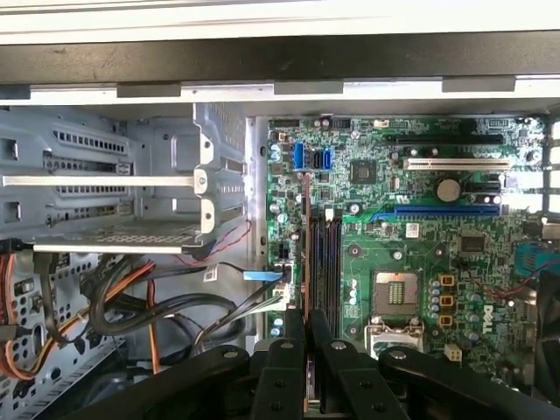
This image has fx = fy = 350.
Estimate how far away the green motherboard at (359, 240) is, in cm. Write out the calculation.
Actual span ≈ 22.7 cm
Opposite edges: (268, 235), (517, 249)
Apparent span = √((517 - 268)² + (249 - 235)²) = 249 px
Distance = focal length × actual span / apparent span = 350 × 22.7 / 249 = 31.9 cm
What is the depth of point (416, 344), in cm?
31.5
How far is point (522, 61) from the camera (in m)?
0.149
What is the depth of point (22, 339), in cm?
22.8
